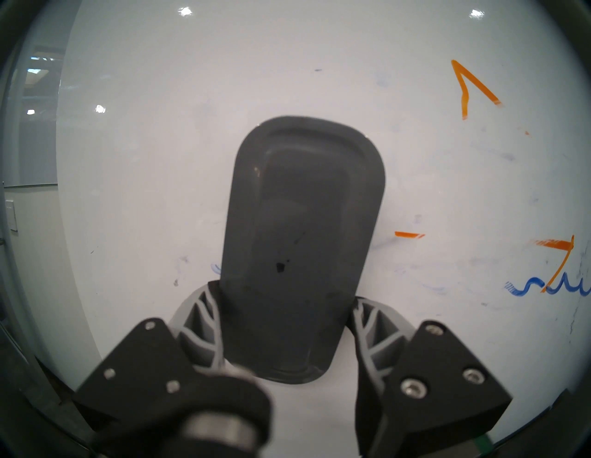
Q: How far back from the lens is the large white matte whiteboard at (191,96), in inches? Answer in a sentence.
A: From where the picture was taken, the large white matte whiteboard at (191,96) is about 4.1 inches away.
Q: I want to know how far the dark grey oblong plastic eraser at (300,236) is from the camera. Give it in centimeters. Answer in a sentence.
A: The depth of the dark grey oblong plastic eraser at (300,236) is 9.5 centimeters.
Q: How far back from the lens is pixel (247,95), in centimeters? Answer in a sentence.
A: Measured from the camera, pixel (247,95) is 10.0 centimeters away.
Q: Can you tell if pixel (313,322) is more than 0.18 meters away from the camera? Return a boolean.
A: false
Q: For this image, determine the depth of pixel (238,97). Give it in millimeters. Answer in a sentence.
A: Pixel (238,97) appears at a camera distance of 101 millimeters.
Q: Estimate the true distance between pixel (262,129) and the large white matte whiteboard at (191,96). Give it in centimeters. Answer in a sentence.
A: Measured in 3D, the distance from pixel (262,129) to the large white matte whiteboard at (191,96) is 4.8 centimeters.
